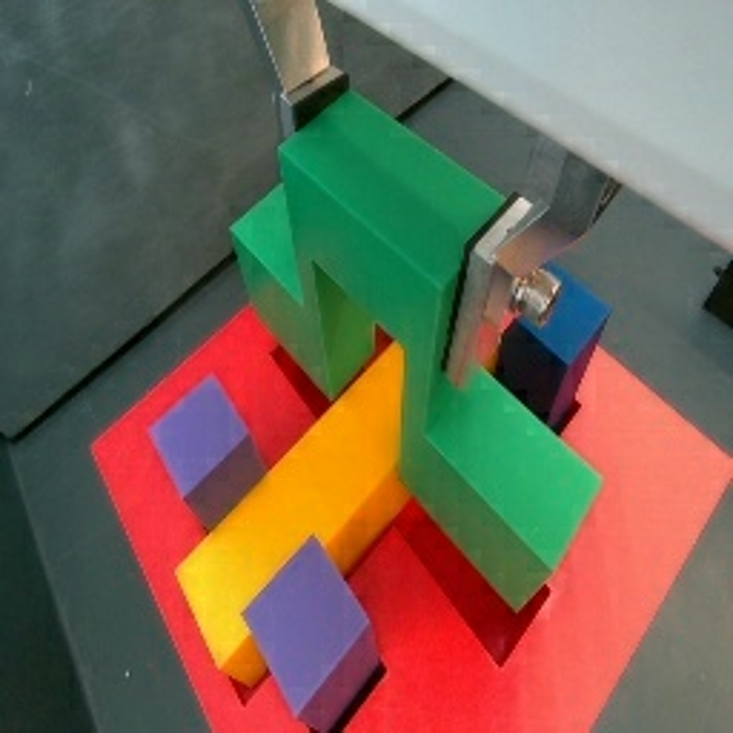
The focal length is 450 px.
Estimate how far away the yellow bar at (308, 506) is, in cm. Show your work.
Real size ≈ 4.9 cm
Endpoints: (271, 475), (363, 552)
Apparent size = √((363 - 271)² + (552 - 475)²) = 120 px
Distance = focal length × real size / apparent size = 450 × 4.9 / 120 = 18.4 cm
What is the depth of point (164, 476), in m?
0.23
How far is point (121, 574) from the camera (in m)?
0.26
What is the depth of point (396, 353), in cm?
21.4
